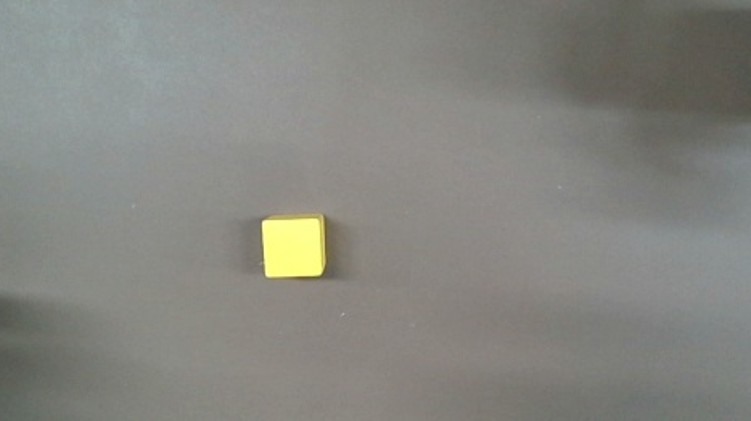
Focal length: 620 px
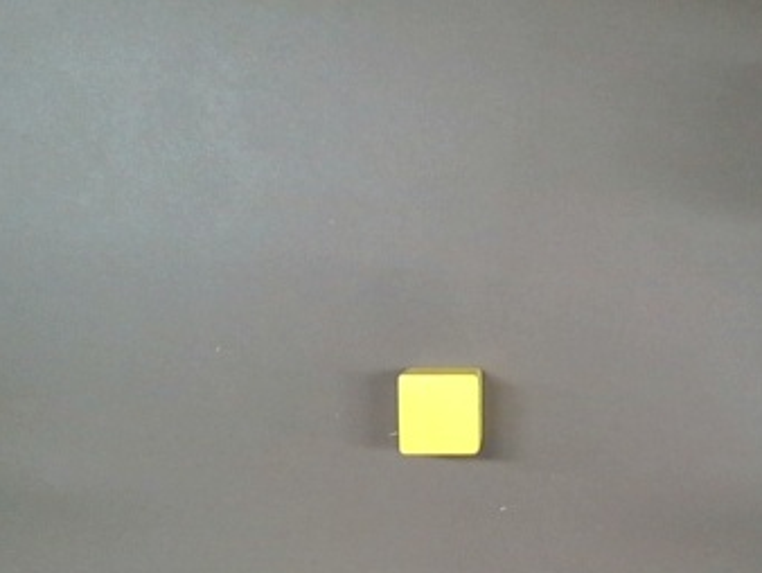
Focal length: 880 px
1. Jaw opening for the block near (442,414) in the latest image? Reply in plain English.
5.4 cm, roughly.
